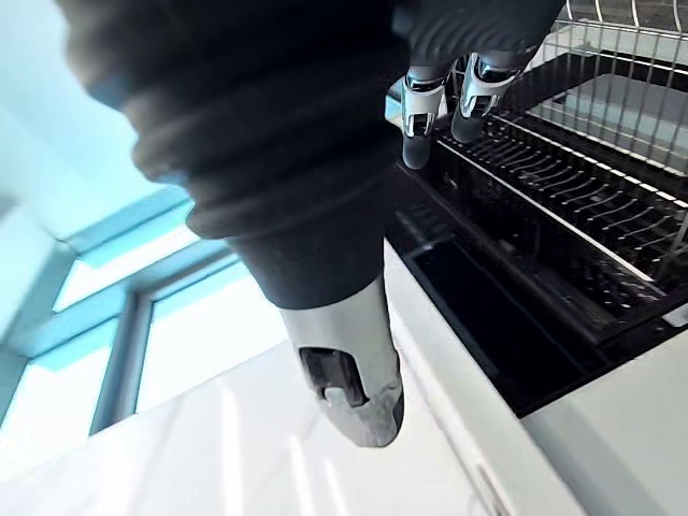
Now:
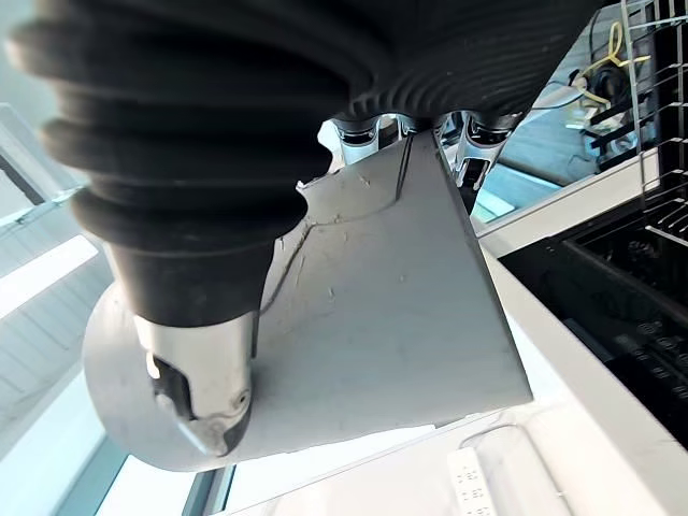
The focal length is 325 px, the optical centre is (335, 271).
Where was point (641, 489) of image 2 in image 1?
hidden
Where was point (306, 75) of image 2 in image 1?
on the gripper
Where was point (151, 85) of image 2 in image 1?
on the gripper
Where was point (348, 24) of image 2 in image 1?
on the gripper
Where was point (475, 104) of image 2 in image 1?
on the gripper
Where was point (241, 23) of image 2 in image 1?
on the gripper
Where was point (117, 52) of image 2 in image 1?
on the gripper
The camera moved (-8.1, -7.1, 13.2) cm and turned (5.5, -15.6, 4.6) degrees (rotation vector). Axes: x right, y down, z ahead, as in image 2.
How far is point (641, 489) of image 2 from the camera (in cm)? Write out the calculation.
Match in image 1: hidden, so can't triangulate
Depth: about 25.0 cm
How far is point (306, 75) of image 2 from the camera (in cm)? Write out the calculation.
Match in image 1: it moves with the camera, so can't triangulate
Depth: about 4.6 cm
